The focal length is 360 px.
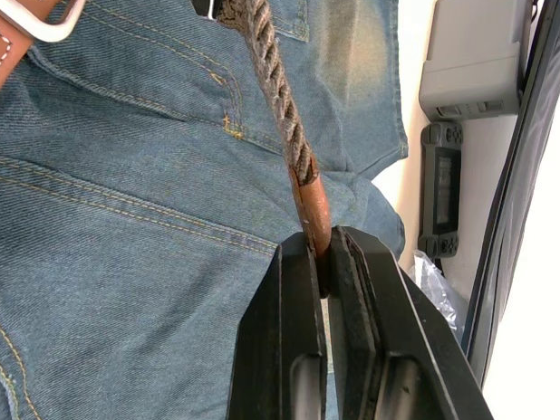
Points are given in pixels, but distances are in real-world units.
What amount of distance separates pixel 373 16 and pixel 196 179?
0.294 m

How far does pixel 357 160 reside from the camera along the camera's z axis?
358 millimetres

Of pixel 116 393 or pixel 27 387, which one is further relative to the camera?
pixel 116 393

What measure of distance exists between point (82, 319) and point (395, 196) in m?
0.385

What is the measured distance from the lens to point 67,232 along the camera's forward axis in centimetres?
14.7

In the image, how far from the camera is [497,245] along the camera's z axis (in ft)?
1.277

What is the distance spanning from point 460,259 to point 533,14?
0.335m

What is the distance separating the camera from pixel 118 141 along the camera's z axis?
0.161 m

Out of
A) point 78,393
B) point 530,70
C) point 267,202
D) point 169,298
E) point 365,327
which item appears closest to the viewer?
point 365,327

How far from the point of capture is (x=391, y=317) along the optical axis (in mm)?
62

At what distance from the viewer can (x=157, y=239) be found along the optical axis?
18.6cm

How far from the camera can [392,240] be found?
422mm

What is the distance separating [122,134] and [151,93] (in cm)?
2.8

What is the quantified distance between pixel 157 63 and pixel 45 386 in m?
0.155

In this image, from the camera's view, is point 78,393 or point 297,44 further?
point 297,44

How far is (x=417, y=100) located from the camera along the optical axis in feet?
1.627

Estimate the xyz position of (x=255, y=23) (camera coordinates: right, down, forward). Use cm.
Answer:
(-0.6, -4.5, 8.4)

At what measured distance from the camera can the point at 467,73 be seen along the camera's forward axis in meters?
0.465

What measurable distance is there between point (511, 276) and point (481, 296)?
82 mm

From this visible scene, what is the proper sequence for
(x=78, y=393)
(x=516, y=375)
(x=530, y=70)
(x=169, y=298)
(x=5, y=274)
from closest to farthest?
(x=5, y=274) → (x=78, y=393) → (x=169, y=298) → (x=530, y=70) → (x=516, y=375)

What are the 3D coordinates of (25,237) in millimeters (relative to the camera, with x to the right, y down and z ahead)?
(-97, 11, 134)

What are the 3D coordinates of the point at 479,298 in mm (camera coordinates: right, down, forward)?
(221, 97, 388)

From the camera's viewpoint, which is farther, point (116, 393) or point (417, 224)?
point (417, 224)
